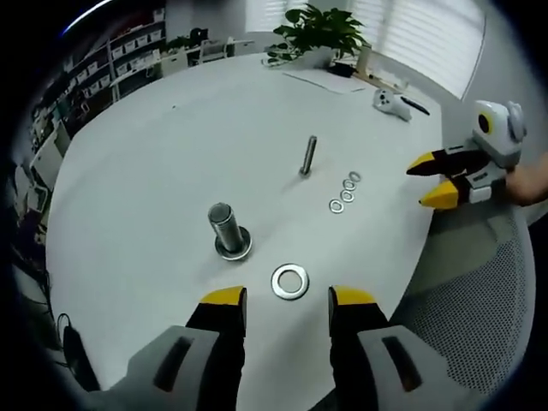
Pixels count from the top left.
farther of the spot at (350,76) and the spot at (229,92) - The spot at (350,76).
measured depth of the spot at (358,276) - 171 millimeters.
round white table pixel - (171,171)
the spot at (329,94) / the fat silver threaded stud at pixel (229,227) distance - 491 millimeters.
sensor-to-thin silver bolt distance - 213 millimeters.
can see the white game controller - Y.
